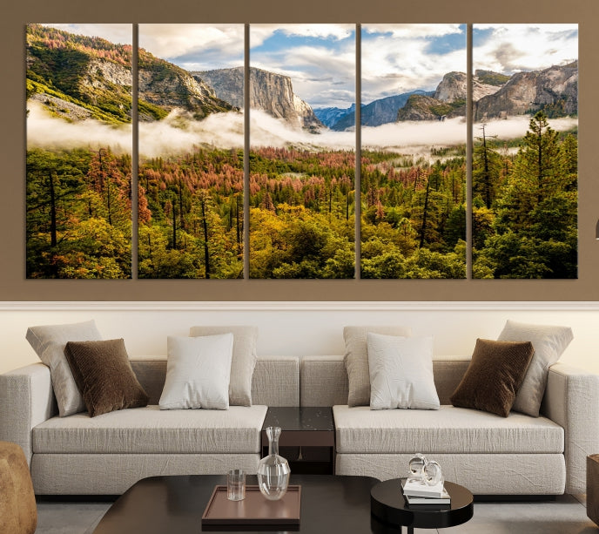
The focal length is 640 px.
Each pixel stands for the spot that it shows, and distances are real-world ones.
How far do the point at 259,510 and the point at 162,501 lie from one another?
477mm

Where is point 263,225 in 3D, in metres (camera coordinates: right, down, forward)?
(-0.28, -0.33, 5.03)

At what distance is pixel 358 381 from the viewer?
4254 mm

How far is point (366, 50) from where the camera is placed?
198 inches

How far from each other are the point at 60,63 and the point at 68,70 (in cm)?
8

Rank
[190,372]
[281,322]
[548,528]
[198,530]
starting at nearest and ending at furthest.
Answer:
[198,530], [548,528], [190,372], [281,322]

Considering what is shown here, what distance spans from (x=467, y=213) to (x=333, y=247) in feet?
3.58

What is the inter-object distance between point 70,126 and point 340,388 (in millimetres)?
2896

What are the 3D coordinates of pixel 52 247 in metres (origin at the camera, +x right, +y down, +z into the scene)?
(-1.92, -0.15, 5.00)

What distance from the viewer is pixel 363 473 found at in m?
3.69

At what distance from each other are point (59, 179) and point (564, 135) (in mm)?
3959

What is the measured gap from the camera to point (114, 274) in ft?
16.4

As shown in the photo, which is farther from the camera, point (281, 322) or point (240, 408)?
point (281, 322)

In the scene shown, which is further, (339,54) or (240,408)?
(339,54)

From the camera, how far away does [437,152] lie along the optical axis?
16.6 feet

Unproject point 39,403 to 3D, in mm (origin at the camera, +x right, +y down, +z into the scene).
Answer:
(-1538, 809, 3803)

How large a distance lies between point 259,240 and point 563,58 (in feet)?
9.13

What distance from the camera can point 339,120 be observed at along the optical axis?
16.6 ft

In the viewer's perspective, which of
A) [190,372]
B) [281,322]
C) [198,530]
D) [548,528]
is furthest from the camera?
[281,322]

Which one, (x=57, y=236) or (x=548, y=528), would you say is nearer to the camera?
(x=548, y=528)

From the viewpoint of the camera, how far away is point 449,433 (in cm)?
370

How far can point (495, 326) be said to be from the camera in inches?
194

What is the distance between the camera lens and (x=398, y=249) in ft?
16.5
